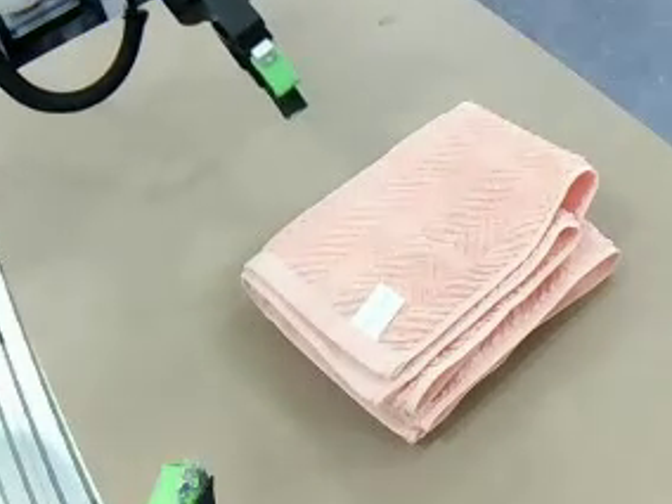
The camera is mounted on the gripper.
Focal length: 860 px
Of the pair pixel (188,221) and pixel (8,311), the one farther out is pixel (8,311).
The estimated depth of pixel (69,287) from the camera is 30.9 inches.
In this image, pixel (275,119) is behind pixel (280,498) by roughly 10.3 inches.
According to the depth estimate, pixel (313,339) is 25.0 inches from the camera.
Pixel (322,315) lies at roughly 24.8 inches from the camera.
